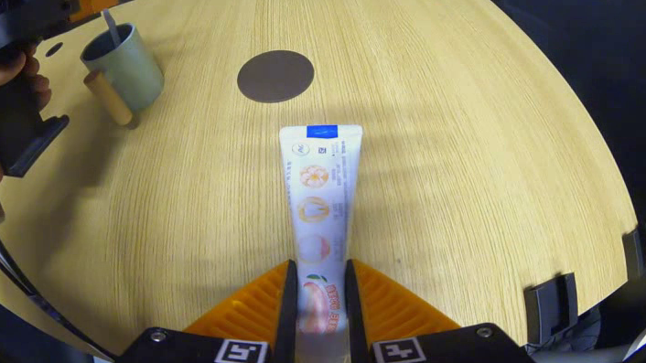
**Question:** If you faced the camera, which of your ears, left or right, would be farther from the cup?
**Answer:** left

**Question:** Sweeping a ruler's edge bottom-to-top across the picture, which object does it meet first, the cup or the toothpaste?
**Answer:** the toothpaste

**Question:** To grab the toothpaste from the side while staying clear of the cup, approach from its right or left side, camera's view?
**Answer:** right

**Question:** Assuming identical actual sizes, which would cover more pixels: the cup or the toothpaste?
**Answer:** the toothpaste

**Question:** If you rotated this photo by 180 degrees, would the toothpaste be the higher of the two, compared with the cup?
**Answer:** yes

